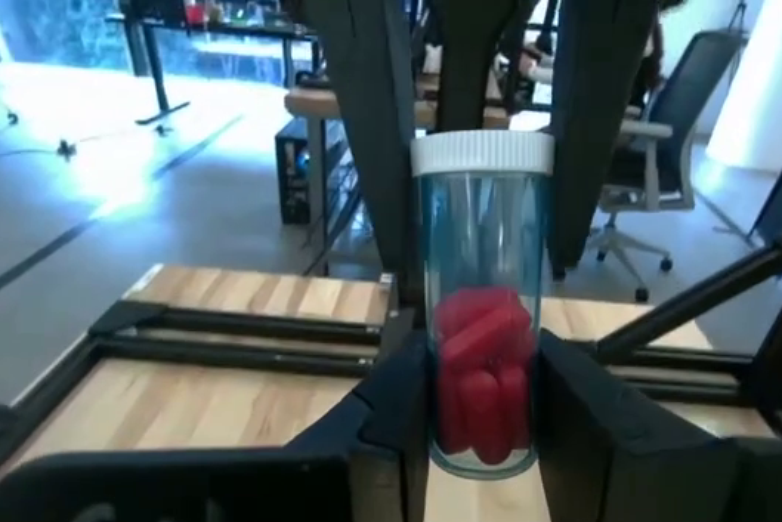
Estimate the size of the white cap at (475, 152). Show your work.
Physical size ≈ 2.5 cm
Edges: (411, 153), (553, 151)
Apparent size = sqrt((553 - 411)^2 + (153 - 151)^2) = 142 px
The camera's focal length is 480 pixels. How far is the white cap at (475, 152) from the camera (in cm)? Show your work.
Distance = focal length * physical size / apparent size = 480 * 2.5 / 142 = 8.5 cm
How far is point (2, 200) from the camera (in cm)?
255.9
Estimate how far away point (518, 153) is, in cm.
8.0
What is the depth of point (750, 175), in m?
3.848
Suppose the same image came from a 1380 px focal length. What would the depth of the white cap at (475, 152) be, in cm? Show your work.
Distance = focal length * physical size / apparent size = 1380 * 2.5 / 142 = 24.3 cm
